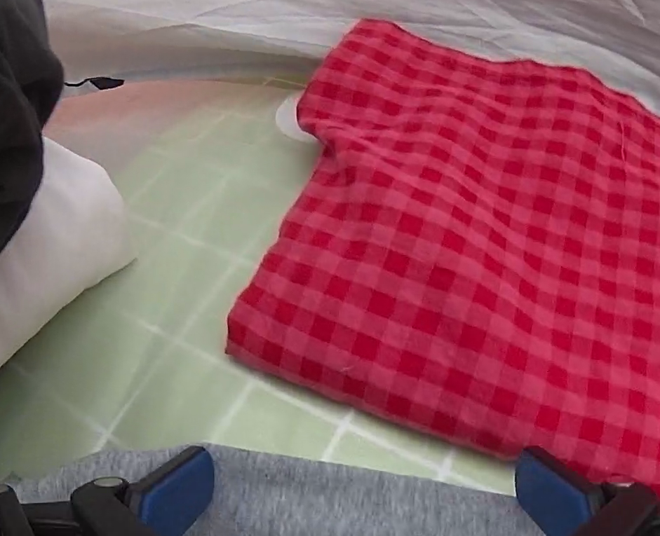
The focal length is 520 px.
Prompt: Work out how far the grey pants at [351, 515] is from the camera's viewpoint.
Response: Its depth is about 14.0 centimeters.

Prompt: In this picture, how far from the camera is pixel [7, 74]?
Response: Pixel [7, 74] sits about 9.2 centimeters away.

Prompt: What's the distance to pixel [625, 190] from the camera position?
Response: Its depth is about 19.9 centimeters.

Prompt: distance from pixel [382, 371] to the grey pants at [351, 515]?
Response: I get 4.8 centimeters.

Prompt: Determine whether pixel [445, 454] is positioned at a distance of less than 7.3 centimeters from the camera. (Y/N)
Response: N

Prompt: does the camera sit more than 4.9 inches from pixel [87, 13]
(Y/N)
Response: Y

